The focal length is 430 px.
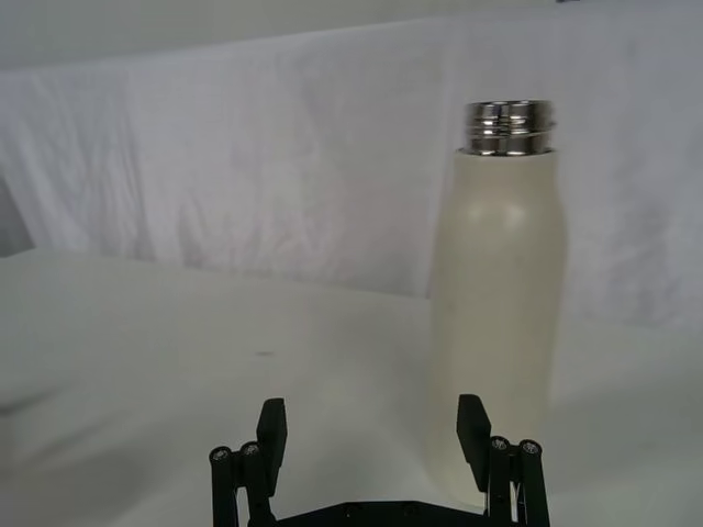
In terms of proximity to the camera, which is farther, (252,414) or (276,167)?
(276,167)

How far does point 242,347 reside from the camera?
0.441 m

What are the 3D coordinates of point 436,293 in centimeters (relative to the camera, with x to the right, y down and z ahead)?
(4.4, 1.3, 23.4)

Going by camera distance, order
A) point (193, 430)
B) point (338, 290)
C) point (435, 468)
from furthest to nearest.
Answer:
point (338, 290), point (193, 430), point (435, 468)

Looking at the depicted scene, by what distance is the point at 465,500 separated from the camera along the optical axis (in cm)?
25.9

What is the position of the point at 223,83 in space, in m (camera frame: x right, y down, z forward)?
(-0.181, -0.257, 0.592)

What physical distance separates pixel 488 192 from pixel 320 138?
1.316ft

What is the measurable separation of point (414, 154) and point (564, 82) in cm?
17.1

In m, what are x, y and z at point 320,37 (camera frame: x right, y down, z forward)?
(-0.042, -0.281, 0.519)

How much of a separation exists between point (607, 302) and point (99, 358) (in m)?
0.560

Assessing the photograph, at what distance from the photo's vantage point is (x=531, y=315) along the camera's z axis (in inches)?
8.19

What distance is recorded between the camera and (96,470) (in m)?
0.300

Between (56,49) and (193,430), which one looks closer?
(193,430)

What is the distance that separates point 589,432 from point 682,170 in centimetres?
29.4

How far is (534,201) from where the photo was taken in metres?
0.194

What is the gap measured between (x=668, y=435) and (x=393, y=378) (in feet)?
0.672

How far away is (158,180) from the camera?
70.1 cm

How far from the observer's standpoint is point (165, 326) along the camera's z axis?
1.607 ft

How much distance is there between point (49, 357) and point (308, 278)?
1.100ft

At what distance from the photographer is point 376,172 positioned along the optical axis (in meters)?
0.545

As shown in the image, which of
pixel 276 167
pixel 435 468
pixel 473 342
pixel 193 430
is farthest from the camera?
pixel 276 167

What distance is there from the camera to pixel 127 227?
2.511ft

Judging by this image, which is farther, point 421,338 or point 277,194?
point 277,194
